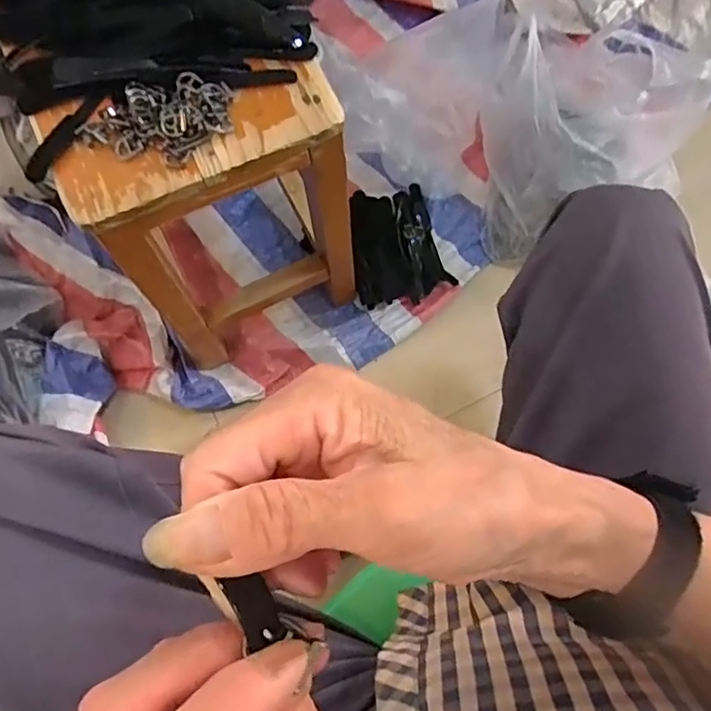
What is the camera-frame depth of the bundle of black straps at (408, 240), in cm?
82.2
